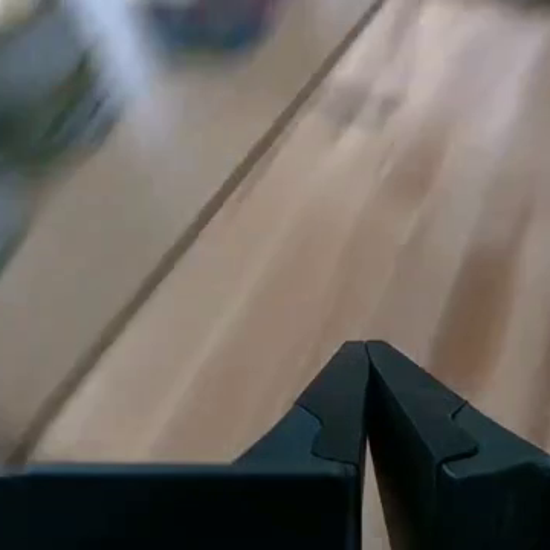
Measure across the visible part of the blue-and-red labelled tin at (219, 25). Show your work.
Physical size: about 12.7 cm
Opposite edges: (158, 25), (271, 25)
Size in pixels = 271 - 158 = 113 px
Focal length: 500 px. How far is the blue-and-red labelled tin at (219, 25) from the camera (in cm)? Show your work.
Distance = focal length * physical size / size in pixels = 500 * 12.7 / 113 = 56.2 cm
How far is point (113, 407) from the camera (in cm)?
31.2
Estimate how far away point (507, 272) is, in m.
0.38
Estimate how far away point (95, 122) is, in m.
0.46
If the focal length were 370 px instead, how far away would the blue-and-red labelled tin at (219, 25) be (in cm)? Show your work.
Distance = focal length * physical size / size in pixels = 370 * 12.7 / 113 = 41.6 cm
